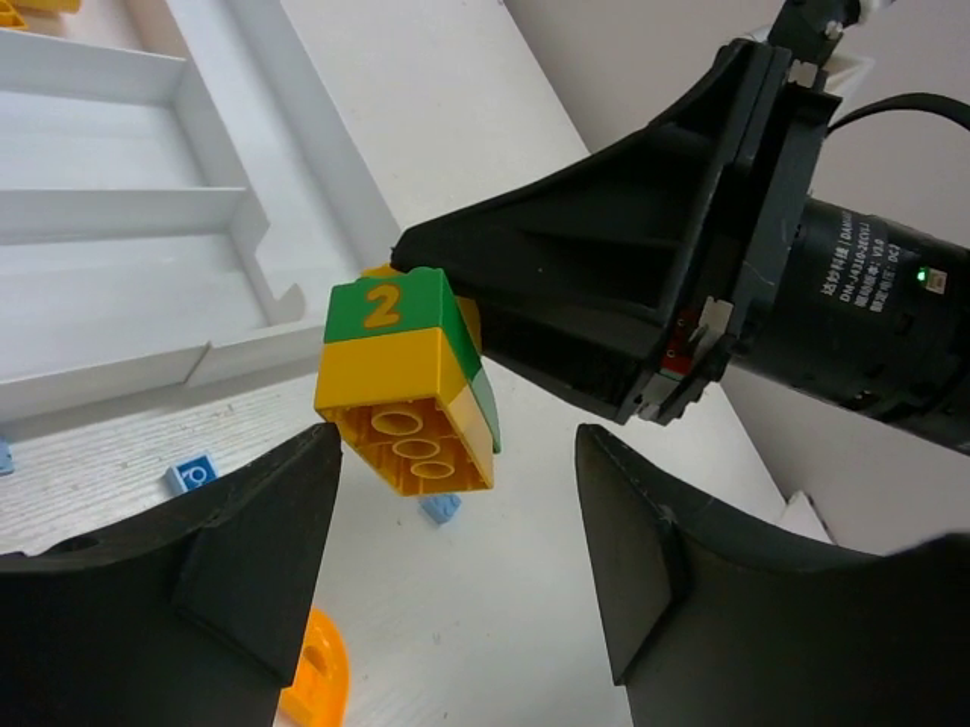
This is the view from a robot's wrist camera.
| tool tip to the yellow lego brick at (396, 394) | 2.6 cm. |
